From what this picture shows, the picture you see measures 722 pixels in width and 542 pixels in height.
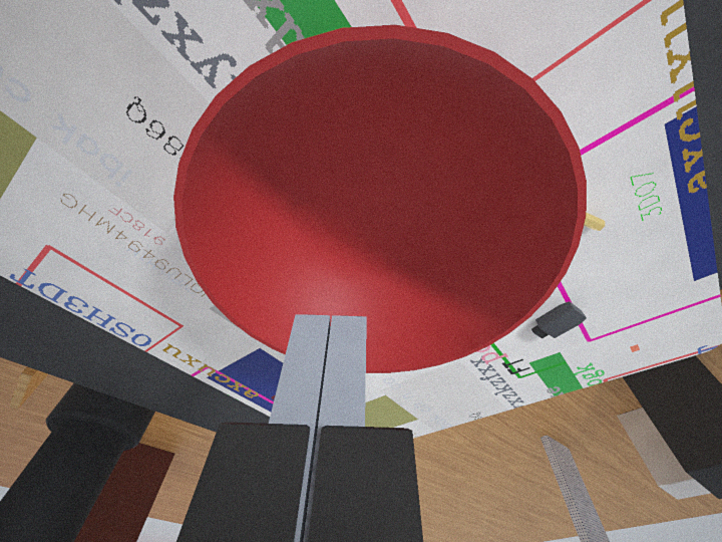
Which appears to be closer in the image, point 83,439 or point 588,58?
point 588,58

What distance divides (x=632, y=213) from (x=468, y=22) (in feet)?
0.46

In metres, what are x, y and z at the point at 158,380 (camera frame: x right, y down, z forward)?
(-0.195, 0.106, 0.312)

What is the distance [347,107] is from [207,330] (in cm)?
20.5

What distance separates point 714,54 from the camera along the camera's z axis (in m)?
0.14

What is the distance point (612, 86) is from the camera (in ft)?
0.47

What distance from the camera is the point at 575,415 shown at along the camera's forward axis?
5.861ft

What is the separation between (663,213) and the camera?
0.18 metres

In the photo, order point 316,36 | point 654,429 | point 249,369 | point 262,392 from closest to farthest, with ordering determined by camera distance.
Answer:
point 316,36 < point 249,369 < point 262,392 < point 654,429

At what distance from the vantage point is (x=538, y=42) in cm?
13.5

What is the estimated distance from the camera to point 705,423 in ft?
3.71

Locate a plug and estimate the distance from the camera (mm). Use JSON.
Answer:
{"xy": [559, 320], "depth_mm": 228}

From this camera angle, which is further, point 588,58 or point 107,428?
point 107,428

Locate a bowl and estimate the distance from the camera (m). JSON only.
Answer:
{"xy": [382, 194], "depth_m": 0.176}

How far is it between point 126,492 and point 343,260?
266.4 cm

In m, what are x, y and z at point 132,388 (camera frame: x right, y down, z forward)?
(-0.227, 0.117, 0.323)

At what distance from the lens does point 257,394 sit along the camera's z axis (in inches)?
12.67

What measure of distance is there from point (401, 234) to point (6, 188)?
8.92 inches

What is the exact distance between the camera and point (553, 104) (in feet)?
0.32
